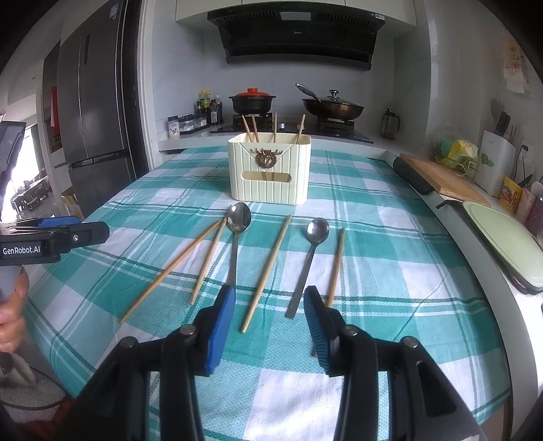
Q: Say which is more distant from the camera: the small spoon at pixel (317,229) or the cream utensil holder at pixel (270,173).
A: Of the small spoon at pixel (317,229) and the cream utensil holder at pixel (270,173), the one farther from the camera is the cream utensil holder.
Q: I'm wondering whether the cream utensil holder at pixel (270,173) is less wide than 70 mm. Answer yes or no.
A: no
Q: camera to the large spoon at pixel (238,217) distance pls
[mm]
A: From the look of it, the large spoon at pixel (238,217) is 354 mm from the camera.
